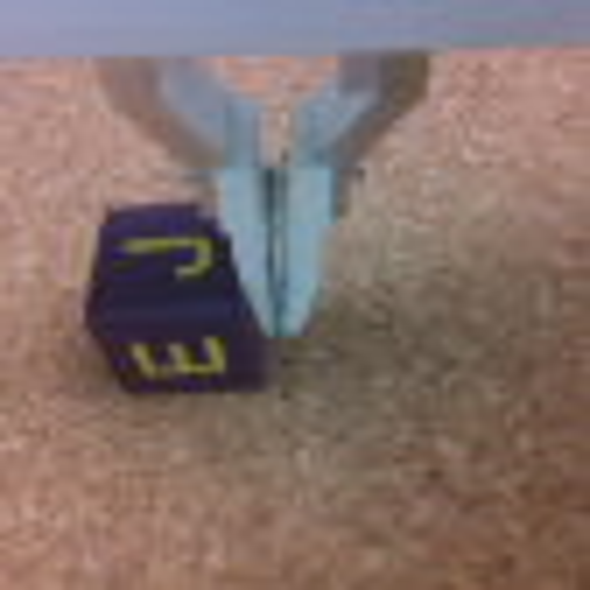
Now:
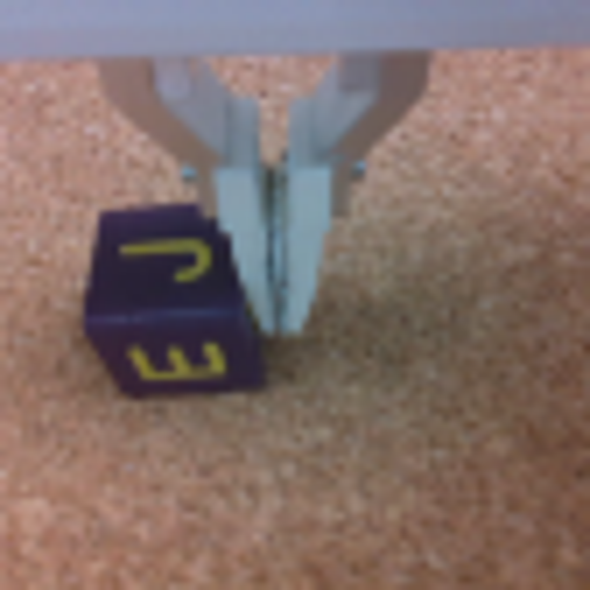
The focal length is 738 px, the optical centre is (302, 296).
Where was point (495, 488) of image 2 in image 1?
[161, 495]
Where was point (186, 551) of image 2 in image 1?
out of view
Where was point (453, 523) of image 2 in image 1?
[113, 529]
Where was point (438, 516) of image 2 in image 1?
[102, 523]
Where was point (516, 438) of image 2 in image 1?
[193, 449]
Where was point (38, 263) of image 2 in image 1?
out of view
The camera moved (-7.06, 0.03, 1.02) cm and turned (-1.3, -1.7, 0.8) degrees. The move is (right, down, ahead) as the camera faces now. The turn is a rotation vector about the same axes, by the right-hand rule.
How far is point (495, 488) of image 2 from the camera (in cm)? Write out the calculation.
Same point in image 1: (161, 495)
Lens distortion: small
Corrected for the turn = (161, 495) rotated by (1.3, 1.7, -0.8) degrees = (187, 478)
Shift in x = 187 − 495 = -308 px
Pixels from centre = 187 − 302 = -115 px
Depth = (focal length × move right − pixels from centre × move ahead) / shift = (738 × (-7.06) − (-115) × 1.02) / (-308) = (-5210.28 − (-117.3)) / (-308) = -5092.98 / (-308) = 16.5 cm
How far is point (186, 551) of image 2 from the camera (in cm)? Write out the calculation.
Same point in image 1: out of view, so can't triangulate
Depth ≈ 16.5 cm
